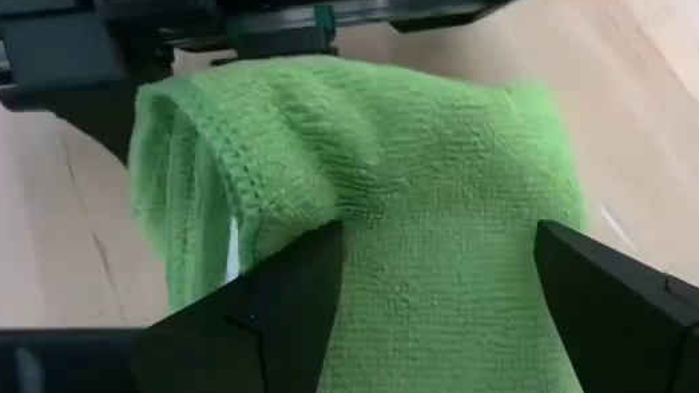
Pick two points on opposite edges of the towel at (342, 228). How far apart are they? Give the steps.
Physical size ≈ 11.4 cm
Edges: (145, 228), (582, 228)
Size in pixels = 582 - 145 = 437 px
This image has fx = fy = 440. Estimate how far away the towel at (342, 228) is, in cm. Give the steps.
Depth = focal length × physical size / size in pixels = 440 × 11.4 / 437 = 11.5 cm
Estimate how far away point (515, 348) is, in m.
0.116
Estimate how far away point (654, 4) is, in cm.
16.7
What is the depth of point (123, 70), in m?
0.099
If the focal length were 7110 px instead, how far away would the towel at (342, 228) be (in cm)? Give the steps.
Depth = focal length × physical size / size in pixels = 7110 × 11.4 / 437 = 185.5 cm
